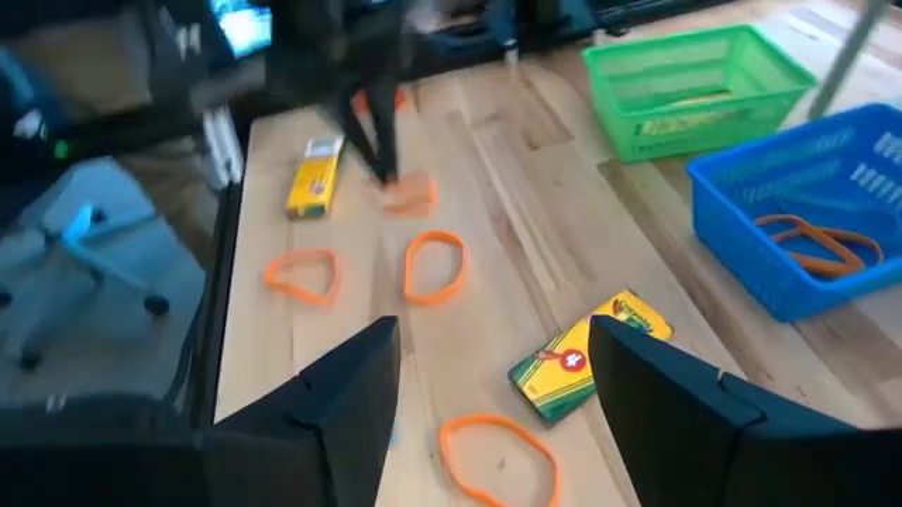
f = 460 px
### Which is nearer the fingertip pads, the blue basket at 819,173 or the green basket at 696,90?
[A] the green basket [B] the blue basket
B

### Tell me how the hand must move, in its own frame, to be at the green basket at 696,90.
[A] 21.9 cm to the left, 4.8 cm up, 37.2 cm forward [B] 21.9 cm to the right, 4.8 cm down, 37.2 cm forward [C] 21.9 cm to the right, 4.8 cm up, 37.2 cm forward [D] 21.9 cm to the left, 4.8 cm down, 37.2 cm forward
C

